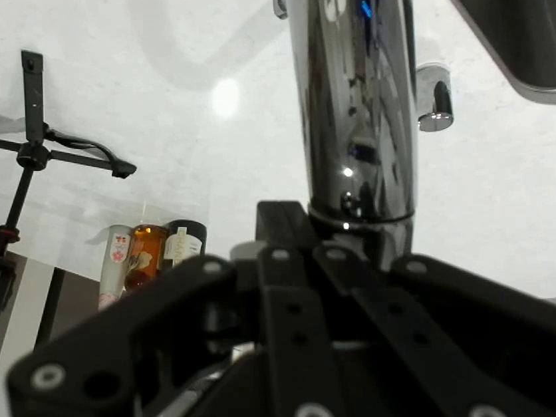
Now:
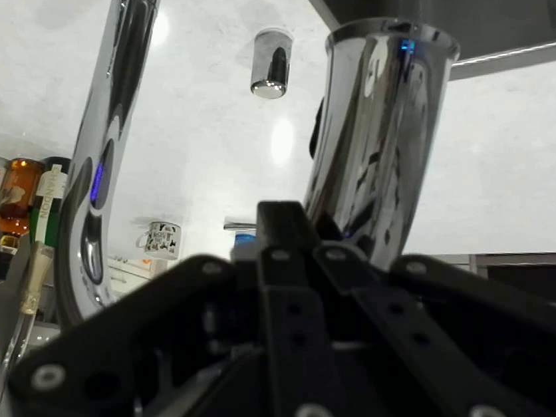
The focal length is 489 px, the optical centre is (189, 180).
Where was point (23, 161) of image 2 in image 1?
[147, 227]
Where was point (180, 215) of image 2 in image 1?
hidden
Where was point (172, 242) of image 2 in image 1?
hidden
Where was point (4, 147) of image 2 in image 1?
[130, 215]
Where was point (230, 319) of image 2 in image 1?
on the gripper
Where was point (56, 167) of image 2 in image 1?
[182, 230]
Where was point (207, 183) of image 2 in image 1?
hidden
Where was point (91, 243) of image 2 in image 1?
hidden
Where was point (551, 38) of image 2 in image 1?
out of view
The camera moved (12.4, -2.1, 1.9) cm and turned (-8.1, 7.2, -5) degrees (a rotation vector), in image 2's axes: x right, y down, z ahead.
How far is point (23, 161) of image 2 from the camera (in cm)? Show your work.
Match in image 1: (147, 227)
Lens distortion: small
With the camera's turn undone = (147, 227) rotated by (8.1, -7.2, 5) degrees = (83, 151)
Disparity in x = 83 - 23 = 60 px
Pixels from centre = 83 - 189 = -106 px
Depth = (focal length * move right - pixels from centre * move ahead) / disparity = (489 * 12.4 - (-106) * 1.9) / 60 = (6063.6 - (-201.4)) / 60 = 6265 / 60 = 104.4 cm
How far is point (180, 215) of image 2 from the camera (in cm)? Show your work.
Match in image 1: hidden, so can't triangulate
Estimated depth ≈ 127.2 cm
